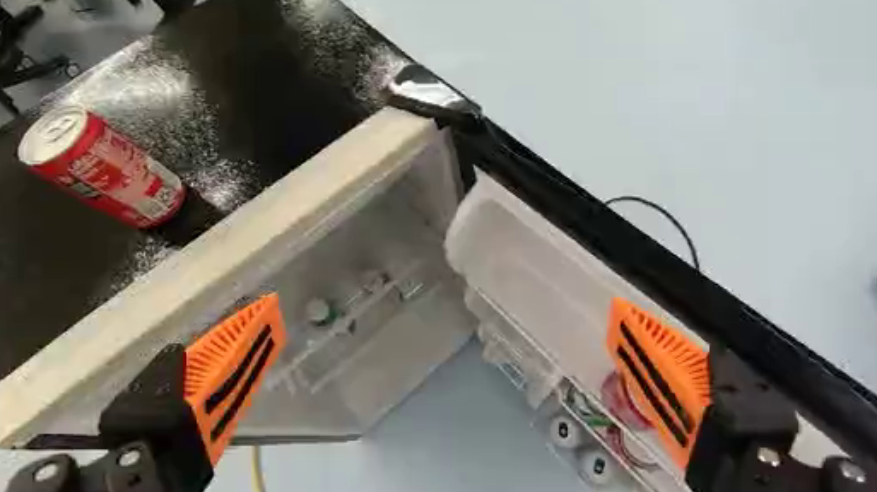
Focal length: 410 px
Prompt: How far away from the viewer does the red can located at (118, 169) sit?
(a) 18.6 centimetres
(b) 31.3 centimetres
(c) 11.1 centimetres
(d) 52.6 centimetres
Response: b

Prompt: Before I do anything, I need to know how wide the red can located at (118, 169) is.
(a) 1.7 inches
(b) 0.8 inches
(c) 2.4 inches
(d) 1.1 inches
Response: c

